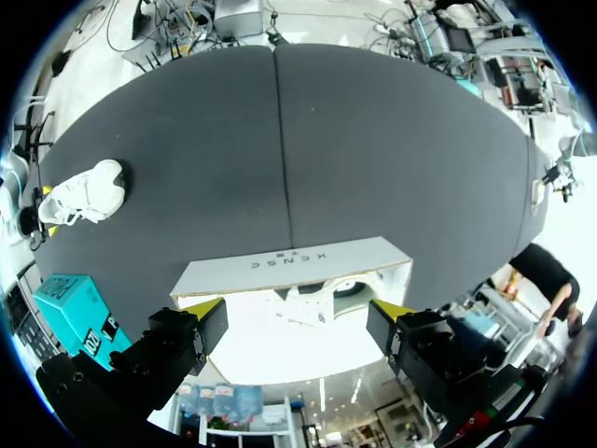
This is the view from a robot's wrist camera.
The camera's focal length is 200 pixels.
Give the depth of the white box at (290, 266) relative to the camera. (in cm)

~29.3 centimeters.

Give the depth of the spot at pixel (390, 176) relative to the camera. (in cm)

~32.9 centimeters.

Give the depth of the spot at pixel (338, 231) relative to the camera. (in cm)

~34.9 centimeters.

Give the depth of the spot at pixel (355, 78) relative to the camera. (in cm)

~26.1 centimeters.

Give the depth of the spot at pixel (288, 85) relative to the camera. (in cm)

~25.4 centimeters.

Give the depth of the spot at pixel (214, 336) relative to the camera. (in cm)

~8.8 centimeters.

